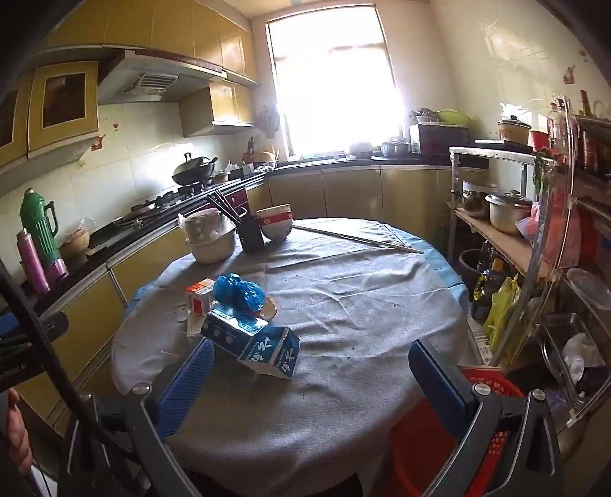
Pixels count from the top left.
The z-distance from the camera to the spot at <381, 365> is 0.296 meters.
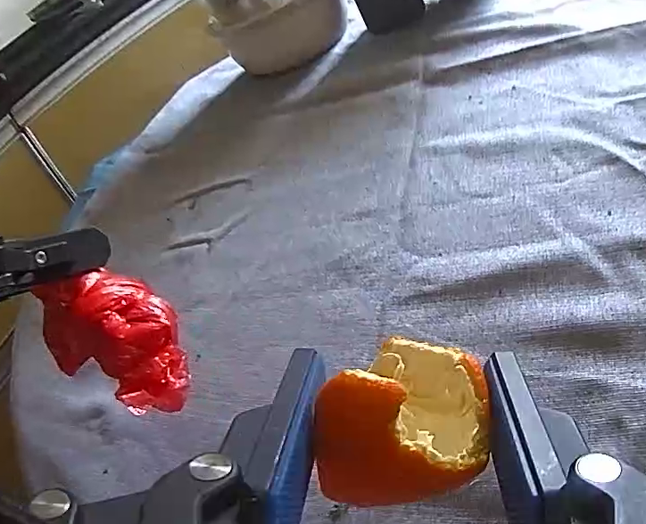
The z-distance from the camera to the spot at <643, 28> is 0.360 meters.
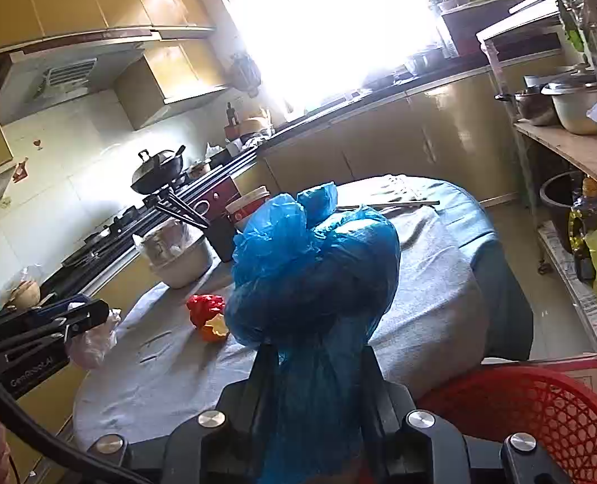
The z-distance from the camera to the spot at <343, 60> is 2.065 meters.
